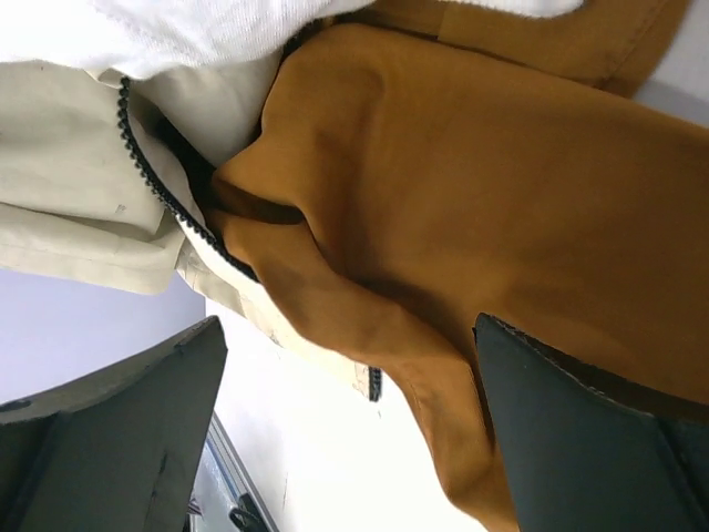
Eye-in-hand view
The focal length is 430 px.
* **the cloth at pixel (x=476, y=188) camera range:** 5.9in
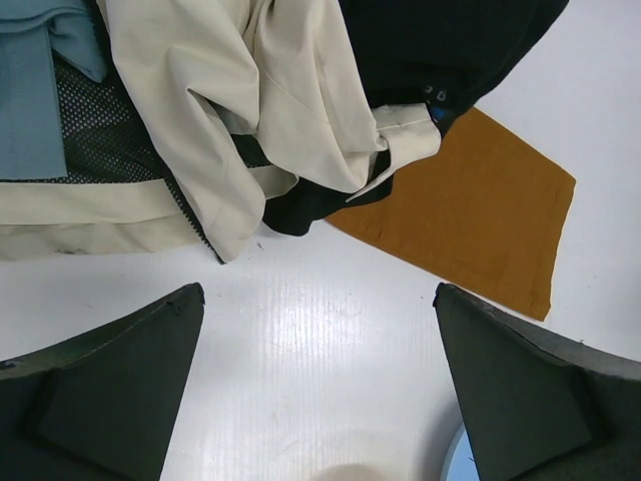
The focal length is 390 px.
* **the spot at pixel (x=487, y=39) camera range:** 7.0in
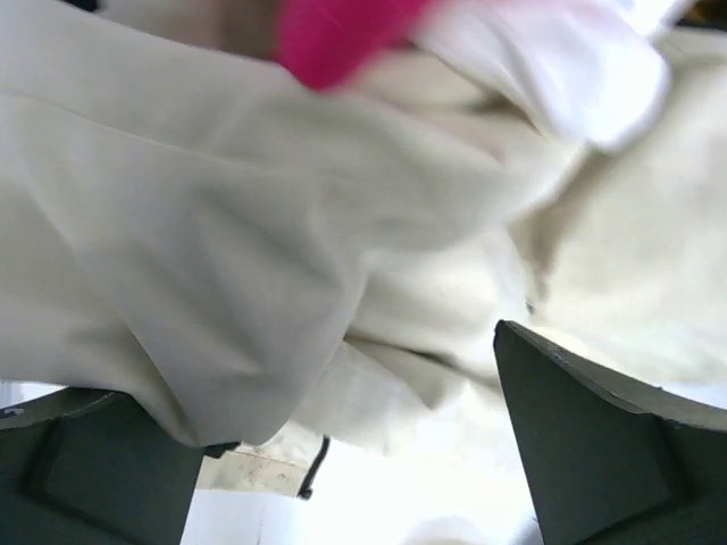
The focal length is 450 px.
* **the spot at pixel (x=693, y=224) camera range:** 9.7in
